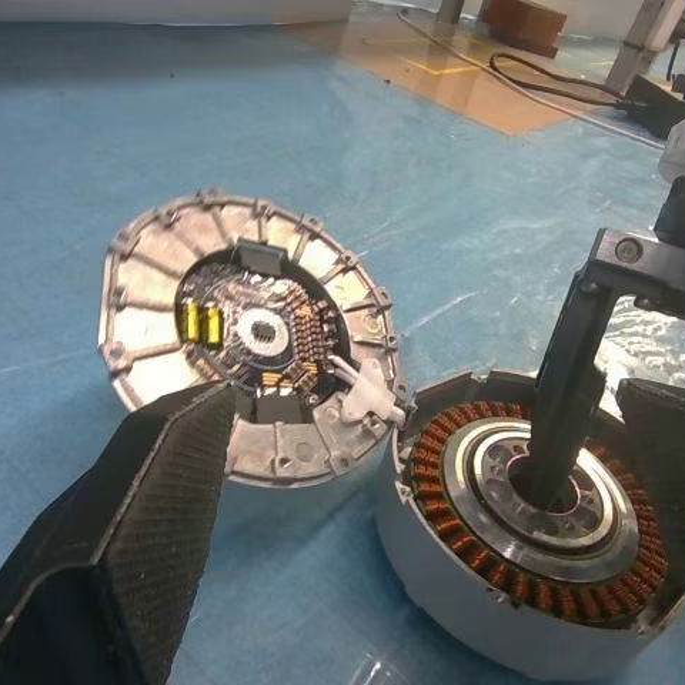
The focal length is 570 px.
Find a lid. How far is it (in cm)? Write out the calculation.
Pixel: (230, 288)
Edge pixels: (113, 240), (390, 427)
Size in the image = √((390 − 113)² + (427 − 240)²) = 334 px
Actual size ≈ 9.1 cm
Distance = focal length × actual size / size in the image = 570 × 9.1 / 334 = 15.5 cm
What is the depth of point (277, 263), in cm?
17.4
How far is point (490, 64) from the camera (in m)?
0.781
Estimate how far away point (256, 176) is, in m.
0.353
